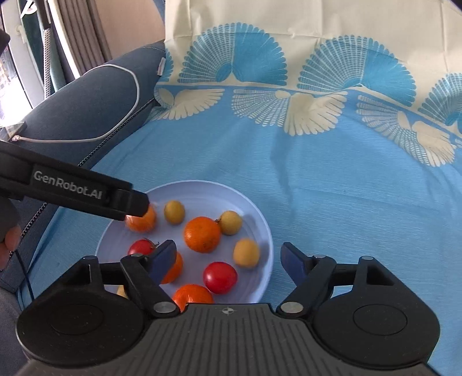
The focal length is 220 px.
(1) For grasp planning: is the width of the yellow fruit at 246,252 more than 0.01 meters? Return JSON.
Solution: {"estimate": true}
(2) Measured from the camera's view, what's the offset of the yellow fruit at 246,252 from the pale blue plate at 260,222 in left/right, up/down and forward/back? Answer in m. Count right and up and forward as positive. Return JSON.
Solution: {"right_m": -0.015, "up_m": -0.025, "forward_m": -0.021}
